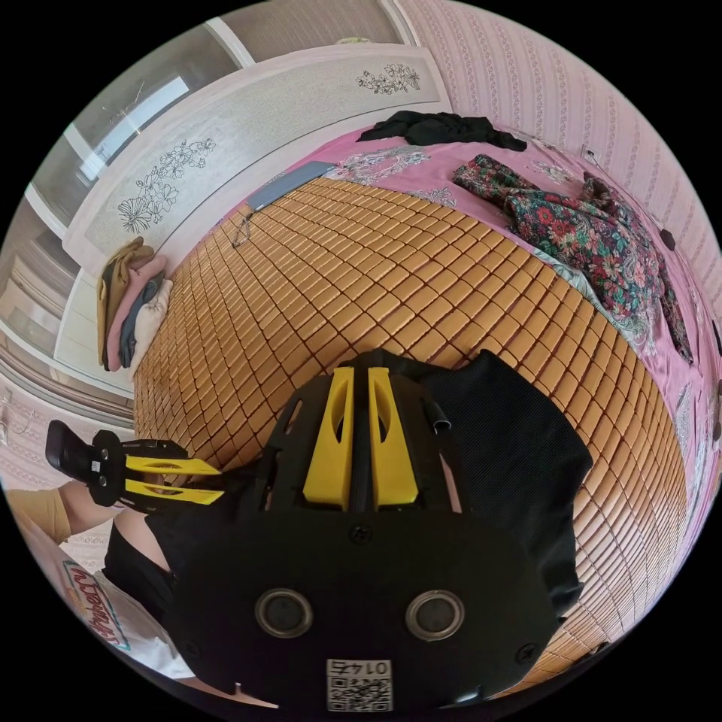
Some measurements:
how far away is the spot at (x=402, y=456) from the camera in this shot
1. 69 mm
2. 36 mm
1
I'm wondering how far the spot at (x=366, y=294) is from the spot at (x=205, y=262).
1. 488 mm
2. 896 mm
1
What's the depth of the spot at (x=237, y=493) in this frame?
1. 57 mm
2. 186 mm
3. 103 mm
2
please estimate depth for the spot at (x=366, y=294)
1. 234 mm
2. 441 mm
1
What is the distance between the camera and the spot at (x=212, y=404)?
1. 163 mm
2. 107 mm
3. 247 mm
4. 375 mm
3
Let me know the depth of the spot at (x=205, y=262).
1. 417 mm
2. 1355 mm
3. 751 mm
1
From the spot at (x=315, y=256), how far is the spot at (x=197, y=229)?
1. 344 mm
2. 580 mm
2
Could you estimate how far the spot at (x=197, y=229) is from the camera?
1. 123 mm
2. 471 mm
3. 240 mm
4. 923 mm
2
